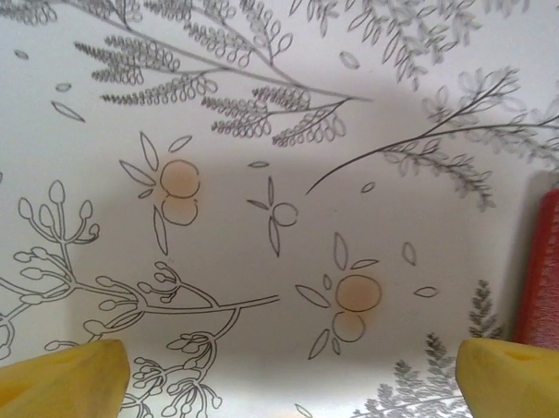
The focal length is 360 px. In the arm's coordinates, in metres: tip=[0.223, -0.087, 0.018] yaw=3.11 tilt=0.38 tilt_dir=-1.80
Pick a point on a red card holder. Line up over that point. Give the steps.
Red card holder: pixel (554, 268)
Going straight down, the gripper lands at: (303, 340)
Offset right in the image ≈ 0.067 m
Offset up in the image ≈ 0.021 m
Image right, in the arm's axes = (cos(yaw), sin(yaw)) = (cos(3.11), sin(3.11)) = (-1.000, 0.032)
Image up, in the arm's axes = (-sin(yaw), cos(yaw)) = (-0.032, -1.000)
Move = offset right * image right + offset up * image up = 0.067 * (-1.000, 0.032) + 0.021 * (-0.032, -1.000) = (-0.068, -0.019) m
Target = tip + move = (0.223, -0.087) + (-0.068, -0.019) = (0.155, -0.106) m
Distance to move = sqrt((-0.068)^2 + (-0.019)^2) = 0.071 m
Lined up to begin with (within 0.02 m)? 0.071 >= 0.02, so no
